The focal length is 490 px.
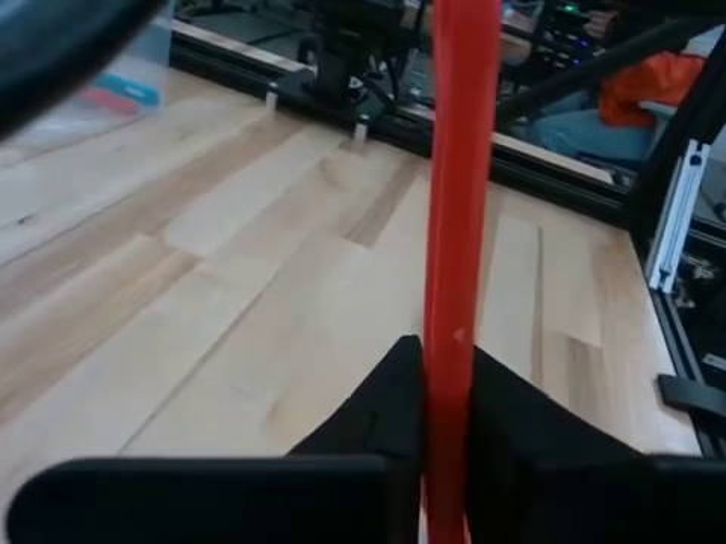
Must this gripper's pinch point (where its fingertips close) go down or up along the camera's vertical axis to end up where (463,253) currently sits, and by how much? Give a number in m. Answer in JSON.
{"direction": "up", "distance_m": 0.023}

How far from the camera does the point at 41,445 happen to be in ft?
0.632

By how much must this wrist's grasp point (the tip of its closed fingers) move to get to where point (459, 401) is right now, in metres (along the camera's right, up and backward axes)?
(-0.001, 0.000, 0.033)

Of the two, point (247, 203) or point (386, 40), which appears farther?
point (386, 40)

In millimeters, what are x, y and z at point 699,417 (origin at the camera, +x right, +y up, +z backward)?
(208, -90, -287)

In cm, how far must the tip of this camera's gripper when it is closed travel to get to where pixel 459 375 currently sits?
3.4

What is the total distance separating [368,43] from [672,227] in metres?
0.351

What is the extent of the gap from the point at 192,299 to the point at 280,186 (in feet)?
0.516

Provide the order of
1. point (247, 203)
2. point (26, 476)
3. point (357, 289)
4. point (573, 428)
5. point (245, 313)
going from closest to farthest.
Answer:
point (573, 428)
point (26, 476)
point (245, 313)
point (357, 289)
point (247, 203)

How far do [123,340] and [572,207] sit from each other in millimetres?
444

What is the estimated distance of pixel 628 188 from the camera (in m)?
0.513

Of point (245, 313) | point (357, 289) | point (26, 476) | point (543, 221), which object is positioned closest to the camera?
point (26, 476)

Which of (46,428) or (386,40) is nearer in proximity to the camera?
(46,428)

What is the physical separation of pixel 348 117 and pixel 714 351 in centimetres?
47.9

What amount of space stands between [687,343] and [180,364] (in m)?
0.353

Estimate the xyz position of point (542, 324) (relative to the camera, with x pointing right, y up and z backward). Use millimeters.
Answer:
(125, -36, -334)

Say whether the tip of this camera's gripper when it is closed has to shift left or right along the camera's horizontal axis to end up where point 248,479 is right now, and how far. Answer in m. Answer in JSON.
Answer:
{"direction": "left", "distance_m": 0.025}

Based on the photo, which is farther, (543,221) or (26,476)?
(543,221)

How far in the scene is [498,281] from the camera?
36.5 cm

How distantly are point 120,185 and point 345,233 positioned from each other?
0.530 feet

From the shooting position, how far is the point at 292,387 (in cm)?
24.1

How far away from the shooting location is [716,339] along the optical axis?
1.681 ft

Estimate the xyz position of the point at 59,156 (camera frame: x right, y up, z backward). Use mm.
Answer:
(-219, 84, -366)

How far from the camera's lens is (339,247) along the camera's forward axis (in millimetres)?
352

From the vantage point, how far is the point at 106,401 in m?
0.214

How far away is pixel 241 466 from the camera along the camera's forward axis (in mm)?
36

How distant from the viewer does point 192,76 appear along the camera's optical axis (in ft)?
1.856
